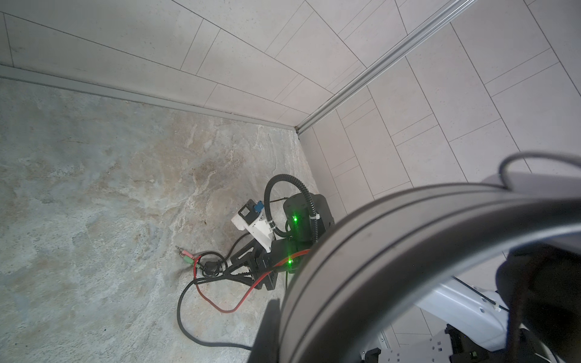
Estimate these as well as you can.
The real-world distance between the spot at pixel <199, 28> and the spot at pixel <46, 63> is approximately 26 centimeters.
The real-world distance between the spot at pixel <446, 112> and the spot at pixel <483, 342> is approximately 59 centimeters.
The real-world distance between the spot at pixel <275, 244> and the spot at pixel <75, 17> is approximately 46 centimeters.
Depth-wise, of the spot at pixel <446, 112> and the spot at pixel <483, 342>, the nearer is the spot at pixel <483, 342>.
